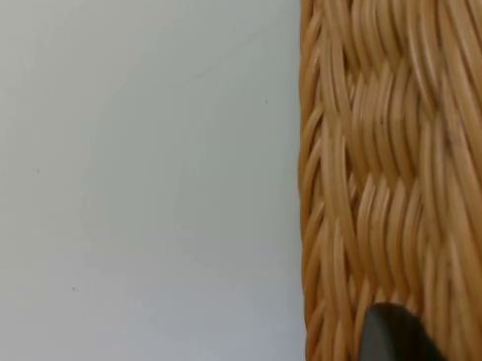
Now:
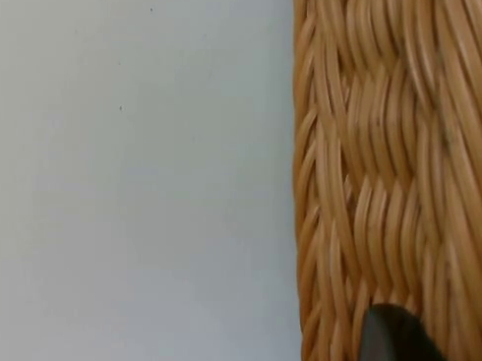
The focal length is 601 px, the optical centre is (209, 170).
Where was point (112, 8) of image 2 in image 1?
[269, 6]
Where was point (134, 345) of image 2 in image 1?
[260, 329]
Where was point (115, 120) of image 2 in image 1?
[262, 112]
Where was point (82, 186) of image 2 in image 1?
[227, 172]
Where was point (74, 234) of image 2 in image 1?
[216, 216]
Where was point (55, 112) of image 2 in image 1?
[210, 100]
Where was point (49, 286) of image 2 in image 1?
[191, 262]
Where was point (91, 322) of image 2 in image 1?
[225, 301]
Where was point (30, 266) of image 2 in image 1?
[175, 241]
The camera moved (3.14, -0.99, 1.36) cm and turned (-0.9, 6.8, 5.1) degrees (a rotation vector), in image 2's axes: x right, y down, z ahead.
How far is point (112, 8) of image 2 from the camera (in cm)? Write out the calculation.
In image 1: (269, 6)
Lens distortion: small
With the camera's turn undone = (269, 6) rotated by (0.9, -6.8, -5.1) degrees = (182, -5)
Parallax in x = 182 - 112 = 70 px
Pixels from centre = 182 - 209 = -27 px
Depth = (focal length · move right - pixels from centre · move ahead) / parallax = (601 · 3.14 - (-27) · 1.36) / 70 = (1887.14 - (-36.72)) / 70 = 1923.86 / 70 = 27.5 cm
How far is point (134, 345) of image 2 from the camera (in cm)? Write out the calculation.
In image 1: (260, 329)
Lens distortion: small
With the camera's turn undone = (260, 329) rotated by (0.9, -6.8, -5.1) degrees = (202, 316)
Parallax in x = 202 - 134 = 68 px
Pixels from centre = 202 - 209 = -7 px
Depth = (focal length · move right - pixels from centre · move ahead) / parallax = (601 · 3.14 - (-7) · 1.36) / 68 = (1887.14 - (-9.52)) / 68 = 1896.66 / 68 = 27.9 cm
